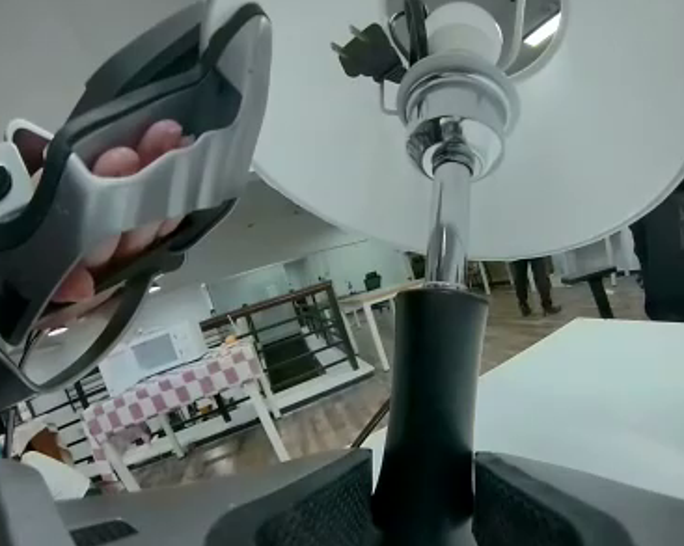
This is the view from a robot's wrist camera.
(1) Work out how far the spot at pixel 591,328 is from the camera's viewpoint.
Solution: The z-distance from the camera to the spot at pixel 591,328 is 0.30m.
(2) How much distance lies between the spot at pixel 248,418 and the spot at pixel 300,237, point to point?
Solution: The real-world distance between the spot at pixel 248,418 and the spot at pixel 300,237 is approximately 4.33m.
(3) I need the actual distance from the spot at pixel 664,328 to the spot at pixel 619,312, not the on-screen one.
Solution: The direct distance between the spot at pixel 664,328 and the spot at pixel 619,312 works out to 2.54m.
